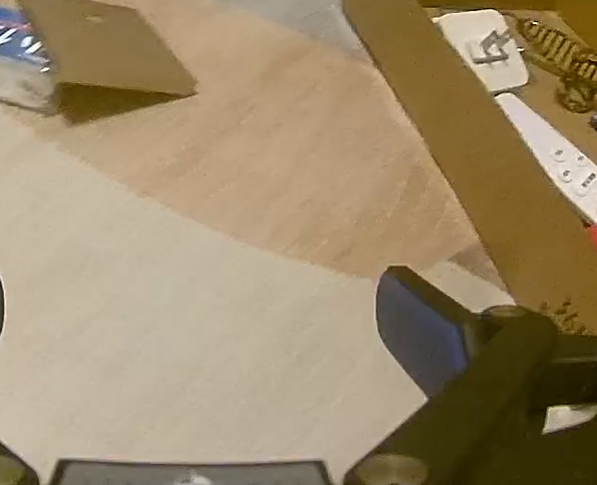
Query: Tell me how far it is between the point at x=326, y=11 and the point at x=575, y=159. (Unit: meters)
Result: 0.212
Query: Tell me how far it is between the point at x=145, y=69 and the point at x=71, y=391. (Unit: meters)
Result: 0.195
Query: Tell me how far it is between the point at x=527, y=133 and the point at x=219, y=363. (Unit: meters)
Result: 0.227
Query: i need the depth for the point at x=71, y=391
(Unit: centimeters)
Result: 25.5
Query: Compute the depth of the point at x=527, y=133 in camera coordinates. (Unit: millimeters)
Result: 387
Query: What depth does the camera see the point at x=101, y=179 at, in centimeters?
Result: 33.1
